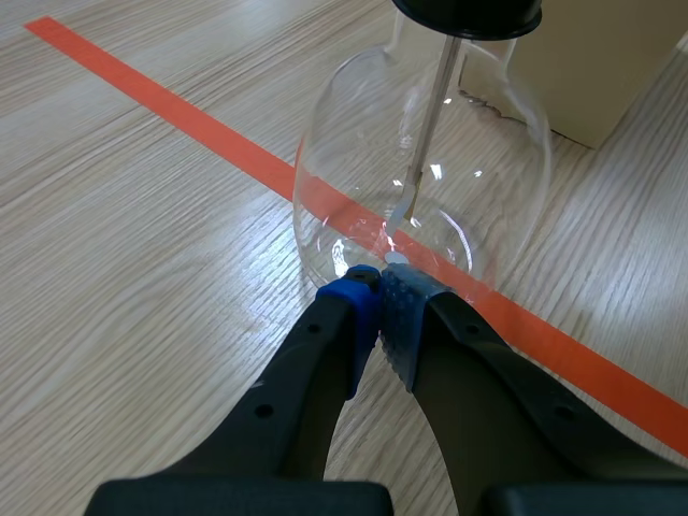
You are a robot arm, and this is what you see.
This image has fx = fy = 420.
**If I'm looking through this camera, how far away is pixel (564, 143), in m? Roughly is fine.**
0.26 m.

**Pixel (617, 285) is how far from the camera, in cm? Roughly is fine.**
20 cm.

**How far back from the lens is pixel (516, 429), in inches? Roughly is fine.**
3 in.

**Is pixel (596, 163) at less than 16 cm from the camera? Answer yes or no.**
No.

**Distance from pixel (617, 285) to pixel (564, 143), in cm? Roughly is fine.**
10 cm.

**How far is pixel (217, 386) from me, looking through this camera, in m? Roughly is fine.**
0.17 m.

